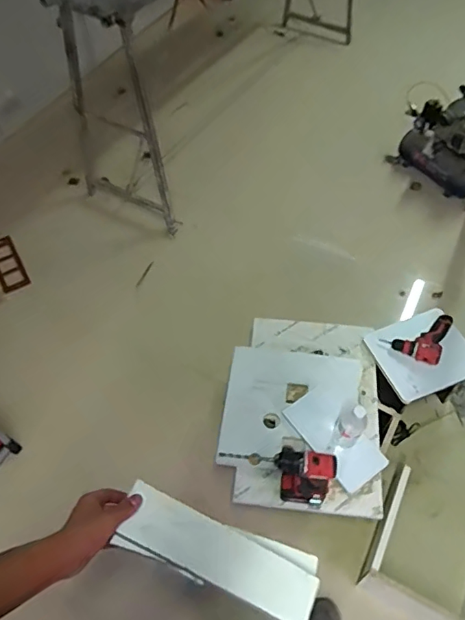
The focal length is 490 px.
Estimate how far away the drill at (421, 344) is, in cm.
154.7
